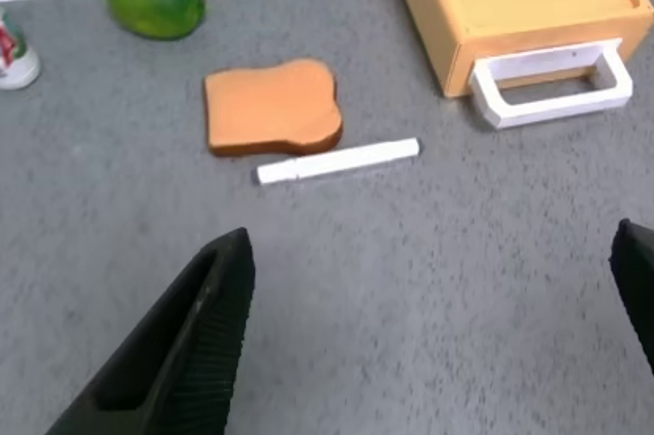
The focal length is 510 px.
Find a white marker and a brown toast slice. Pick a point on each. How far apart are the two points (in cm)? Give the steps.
White marker: at (358, 156), depth ~ 44.4 cm
Brown toast slice: at (273, 114), depth ~ 44.0 cm
Gap across the image ~ 8.2 cm
Depth gap = 44.4 - 44.0 = 0.4 cm
Distance = sqrt(gap across the image**2 + depth gap**2) = sqrt(8.2**2 + 0.4**2) = 8.2 cm
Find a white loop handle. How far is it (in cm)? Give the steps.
Position in the image: (498, 68)
Opposite edges: (545, 49), (557, 116)
Size in the image = sqrt((557 - 545)**2 + (116 - 49)**2) = 68 px
Real size ~ 6.4 cm
Distance from the camera = focal length * real size / size in the image = 510 * 6.4 / 68 = 48.0 cm
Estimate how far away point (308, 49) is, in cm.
50.1
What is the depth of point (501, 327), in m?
0.413
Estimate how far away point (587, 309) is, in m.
0.426
